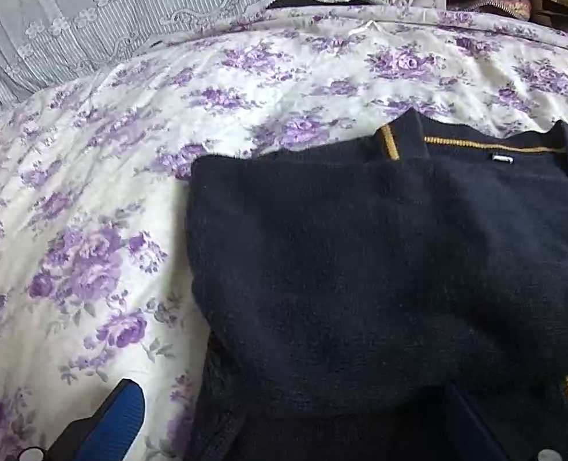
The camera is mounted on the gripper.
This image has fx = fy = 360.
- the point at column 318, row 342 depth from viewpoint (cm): 10.8
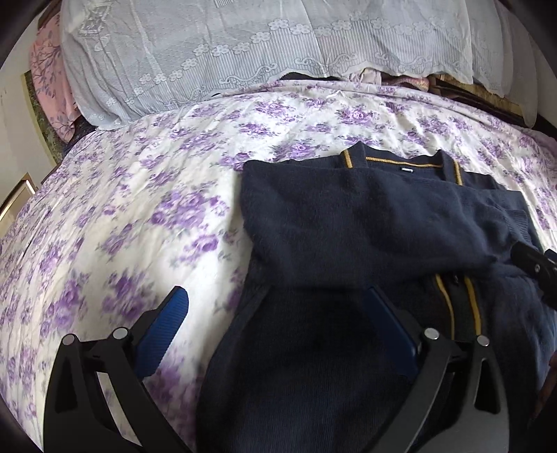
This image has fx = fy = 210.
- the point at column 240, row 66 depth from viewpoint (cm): 46.5
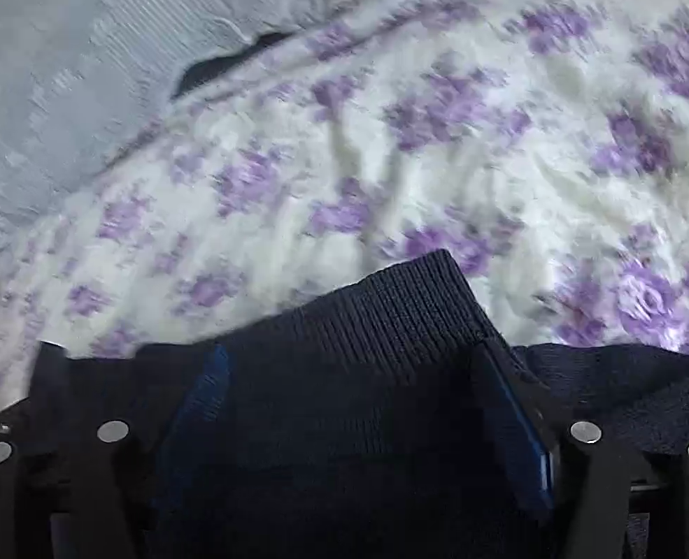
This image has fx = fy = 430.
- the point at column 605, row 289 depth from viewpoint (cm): 13.3
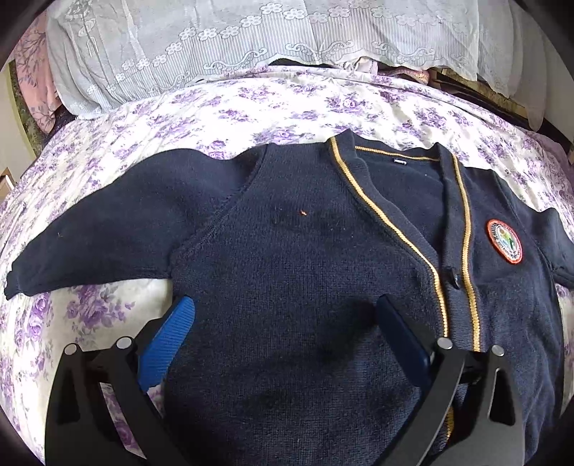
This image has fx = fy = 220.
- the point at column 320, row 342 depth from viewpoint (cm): 9.7
